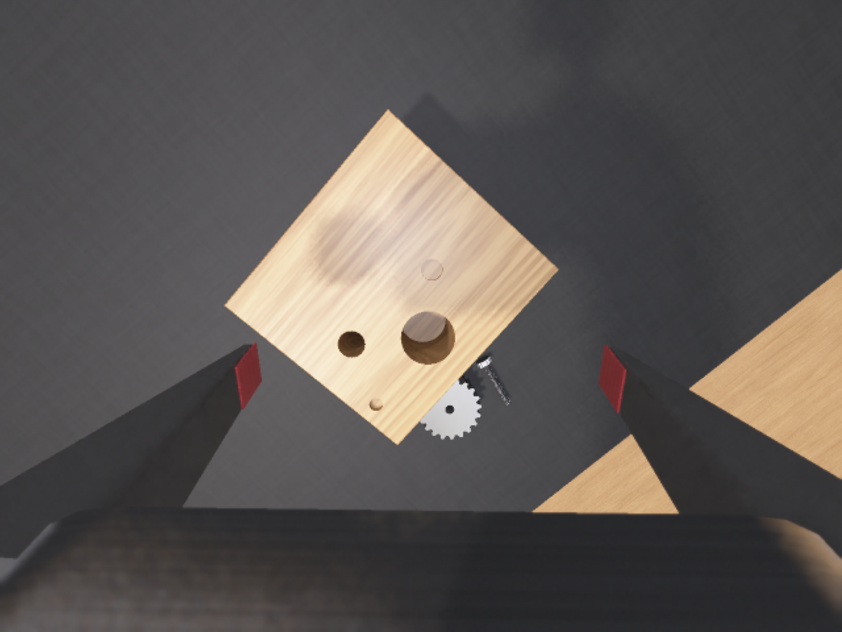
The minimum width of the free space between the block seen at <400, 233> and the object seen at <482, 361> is 23 millimetres.
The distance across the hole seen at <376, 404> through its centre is 6 millimetres.
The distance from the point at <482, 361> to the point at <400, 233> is 114 millimetres.
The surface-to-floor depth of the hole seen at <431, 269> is 3 millimetres.
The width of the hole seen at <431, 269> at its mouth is 10 millimetres.
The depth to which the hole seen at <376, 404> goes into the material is 4 millimetres.
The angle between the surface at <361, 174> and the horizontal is 0°.
